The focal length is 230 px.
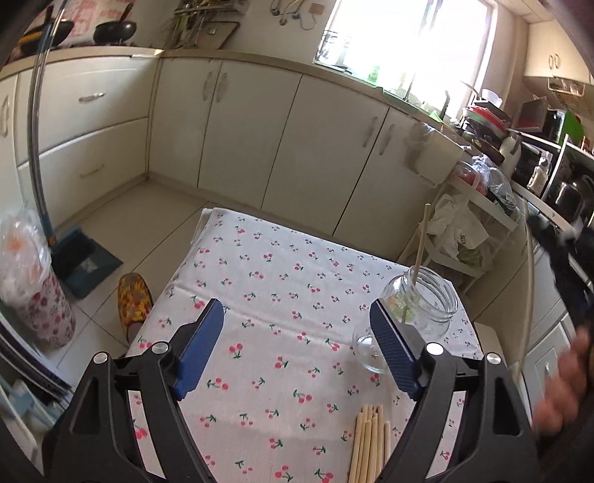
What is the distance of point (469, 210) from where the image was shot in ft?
2.254

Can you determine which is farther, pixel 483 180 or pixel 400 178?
pixel 400 178

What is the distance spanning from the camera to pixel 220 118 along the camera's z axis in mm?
886

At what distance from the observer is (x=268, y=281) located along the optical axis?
0.293m

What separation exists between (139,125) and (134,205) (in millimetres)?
423

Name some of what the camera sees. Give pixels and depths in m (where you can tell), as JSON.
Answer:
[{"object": "cherry-print tablecloth", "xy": [278, 279], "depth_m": 0.304}, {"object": "patterned slipper", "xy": [134, 297], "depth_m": 0.465}, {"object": "bagged bin", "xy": [33, 297]}, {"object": "clear glass jar", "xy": [426, 297]}, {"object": "white cart", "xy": [479, 222], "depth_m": 0.658}, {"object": "blue dustpan", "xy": [84, 260]}]

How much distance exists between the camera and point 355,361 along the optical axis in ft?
0.767

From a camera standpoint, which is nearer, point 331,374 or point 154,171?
point 331,374

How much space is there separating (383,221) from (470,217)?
1.355 ft

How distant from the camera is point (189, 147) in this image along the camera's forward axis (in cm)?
98.7

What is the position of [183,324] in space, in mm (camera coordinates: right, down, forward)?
(-114, 84, 203)

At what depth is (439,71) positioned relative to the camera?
3.221 feet

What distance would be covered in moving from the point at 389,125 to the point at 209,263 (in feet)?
2.807

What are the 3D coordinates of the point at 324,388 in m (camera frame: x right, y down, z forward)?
(0.030, 0.149, 0.198)

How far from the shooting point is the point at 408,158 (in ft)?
2.714

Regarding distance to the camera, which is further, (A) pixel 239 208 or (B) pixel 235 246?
(A) pixel 239 208

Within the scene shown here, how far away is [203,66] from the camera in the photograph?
2.447ft

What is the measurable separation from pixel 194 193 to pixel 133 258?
0.525m
